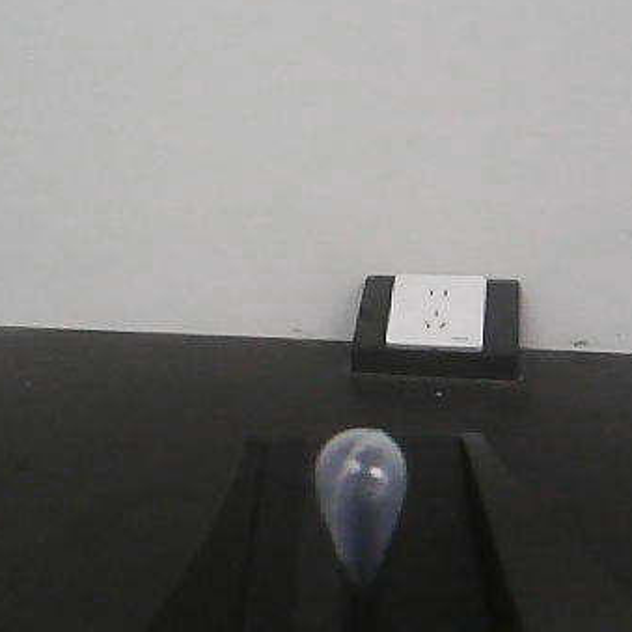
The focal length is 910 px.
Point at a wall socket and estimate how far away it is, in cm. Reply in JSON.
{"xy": [439, 312], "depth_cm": 83.5}
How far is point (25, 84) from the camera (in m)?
0.906
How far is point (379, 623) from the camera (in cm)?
8.7
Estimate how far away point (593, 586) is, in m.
0.087
